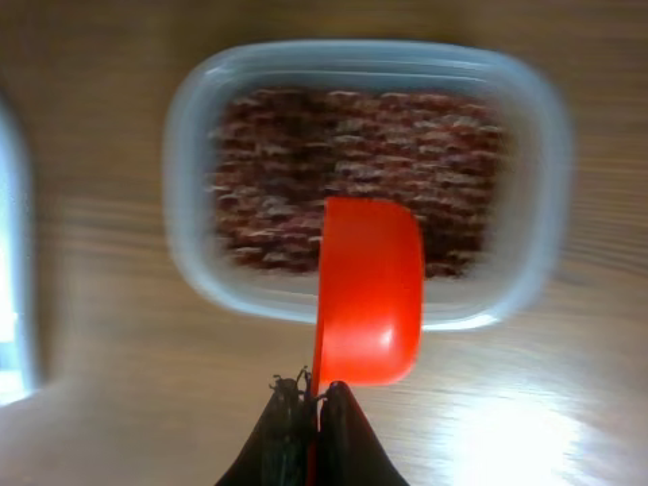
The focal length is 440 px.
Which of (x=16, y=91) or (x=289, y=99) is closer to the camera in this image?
(x=289, y=99)

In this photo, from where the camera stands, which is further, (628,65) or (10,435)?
(10,435)

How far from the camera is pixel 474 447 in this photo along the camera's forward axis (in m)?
0.276

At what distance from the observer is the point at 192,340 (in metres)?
0.282

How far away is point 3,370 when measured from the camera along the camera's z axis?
0.918 ft

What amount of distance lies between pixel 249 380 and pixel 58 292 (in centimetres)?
13.8

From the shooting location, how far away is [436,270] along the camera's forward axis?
218 mm

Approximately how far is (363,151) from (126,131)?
150 mm

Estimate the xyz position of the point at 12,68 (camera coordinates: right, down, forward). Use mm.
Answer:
(-190, -107, 264)

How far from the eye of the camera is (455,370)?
0.882 ft

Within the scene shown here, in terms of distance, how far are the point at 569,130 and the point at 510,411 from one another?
0.169 m

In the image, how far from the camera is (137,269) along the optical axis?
277mm

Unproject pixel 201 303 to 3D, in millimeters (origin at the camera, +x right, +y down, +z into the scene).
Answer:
(-77, 38, 277)

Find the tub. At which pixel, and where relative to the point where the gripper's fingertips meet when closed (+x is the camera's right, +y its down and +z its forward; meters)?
(540, 149), offset (0.088, -0.072, 0.081)

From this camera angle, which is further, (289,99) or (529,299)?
(529,299)

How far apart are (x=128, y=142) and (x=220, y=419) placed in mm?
187

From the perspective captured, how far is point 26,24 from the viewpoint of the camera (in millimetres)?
258

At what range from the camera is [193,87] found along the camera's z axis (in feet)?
0.593
